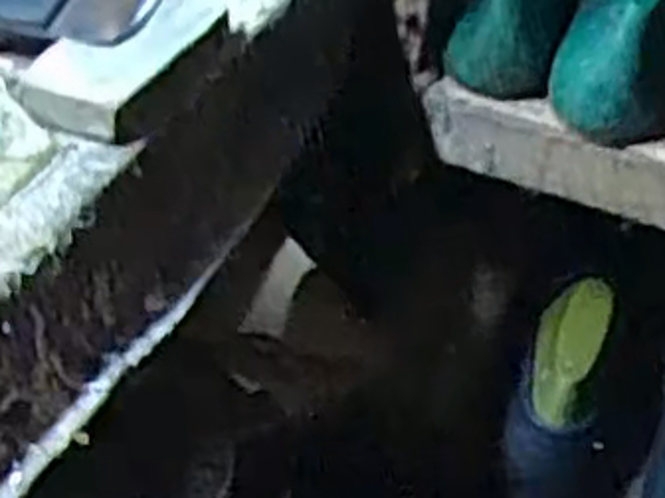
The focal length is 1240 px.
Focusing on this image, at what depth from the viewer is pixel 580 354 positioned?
78.5cm

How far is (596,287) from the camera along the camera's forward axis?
0.832 m

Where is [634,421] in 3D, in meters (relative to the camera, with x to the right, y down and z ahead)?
(0.222, 0.128, 0.938)

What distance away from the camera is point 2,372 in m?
0.455

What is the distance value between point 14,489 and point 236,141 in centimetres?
22.4

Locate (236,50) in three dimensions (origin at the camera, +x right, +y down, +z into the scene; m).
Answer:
(-0.046, -0.094, 0.586)

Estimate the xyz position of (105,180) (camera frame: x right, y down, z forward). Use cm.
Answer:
(-9.1, -2.7, 49.5)

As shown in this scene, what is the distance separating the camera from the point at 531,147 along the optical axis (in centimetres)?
72.8

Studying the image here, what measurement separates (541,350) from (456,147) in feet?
0.537

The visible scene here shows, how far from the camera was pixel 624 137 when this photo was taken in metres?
0.714

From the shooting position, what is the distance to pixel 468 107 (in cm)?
73.8

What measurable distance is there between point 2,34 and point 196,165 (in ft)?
0.341

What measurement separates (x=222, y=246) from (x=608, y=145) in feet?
0.851

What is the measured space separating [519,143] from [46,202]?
1.106 feet

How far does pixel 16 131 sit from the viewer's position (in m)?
0.503

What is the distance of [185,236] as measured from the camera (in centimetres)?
54.4

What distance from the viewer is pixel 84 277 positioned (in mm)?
483
